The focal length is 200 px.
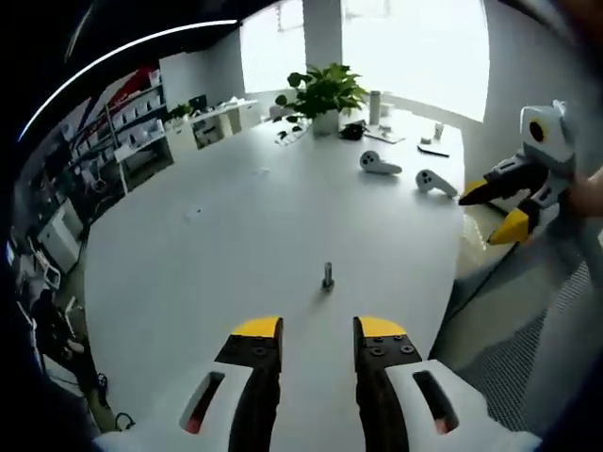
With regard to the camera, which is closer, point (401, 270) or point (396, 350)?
point (396, 350)

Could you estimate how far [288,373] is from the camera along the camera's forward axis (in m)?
0.210

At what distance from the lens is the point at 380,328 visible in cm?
9.2

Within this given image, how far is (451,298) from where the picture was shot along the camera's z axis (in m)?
0.272

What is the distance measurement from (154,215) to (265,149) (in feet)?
1.632

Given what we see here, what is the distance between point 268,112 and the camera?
3.043 meters

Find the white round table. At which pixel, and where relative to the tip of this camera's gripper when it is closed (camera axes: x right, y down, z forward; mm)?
[236,236], offset (-164, -36, 271)

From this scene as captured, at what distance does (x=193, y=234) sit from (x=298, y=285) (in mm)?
287

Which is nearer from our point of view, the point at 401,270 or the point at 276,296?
the point at 276,296

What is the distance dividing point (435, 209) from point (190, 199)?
692 mm

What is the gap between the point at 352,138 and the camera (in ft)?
2.666

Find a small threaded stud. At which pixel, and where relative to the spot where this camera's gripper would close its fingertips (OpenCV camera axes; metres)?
(327, 276), offset (0.020, 0.018, 0.164)

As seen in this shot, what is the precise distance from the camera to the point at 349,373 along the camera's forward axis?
8.17 inches

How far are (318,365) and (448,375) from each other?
0.217 metres

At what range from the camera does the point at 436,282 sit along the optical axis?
29.7cm

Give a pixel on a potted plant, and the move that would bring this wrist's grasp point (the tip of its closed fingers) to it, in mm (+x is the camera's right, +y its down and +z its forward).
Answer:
(325, 94), offset (44, -614, 571)

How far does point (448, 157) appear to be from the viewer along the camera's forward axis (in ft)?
2.316

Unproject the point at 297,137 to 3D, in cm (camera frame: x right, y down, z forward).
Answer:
(-8.5, -43.0, 85.4)

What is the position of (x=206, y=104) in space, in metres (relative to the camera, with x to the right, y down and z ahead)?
(-1.948, -2.236, 2.668)

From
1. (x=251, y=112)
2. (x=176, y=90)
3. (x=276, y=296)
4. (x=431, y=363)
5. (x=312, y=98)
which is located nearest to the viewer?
(x=431, y=363)
